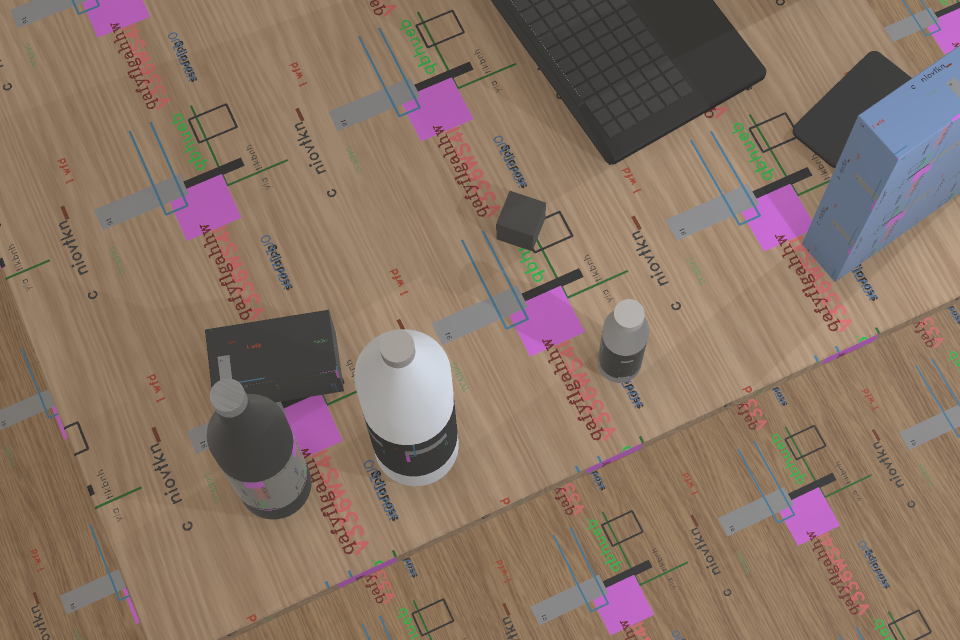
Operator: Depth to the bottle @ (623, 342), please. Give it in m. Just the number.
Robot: 1.58
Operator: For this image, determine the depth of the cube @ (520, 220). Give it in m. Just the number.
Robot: 1.71
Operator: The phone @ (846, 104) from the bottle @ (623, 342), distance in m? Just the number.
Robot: 0.43
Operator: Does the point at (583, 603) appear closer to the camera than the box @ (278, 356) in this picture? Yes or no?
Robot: No
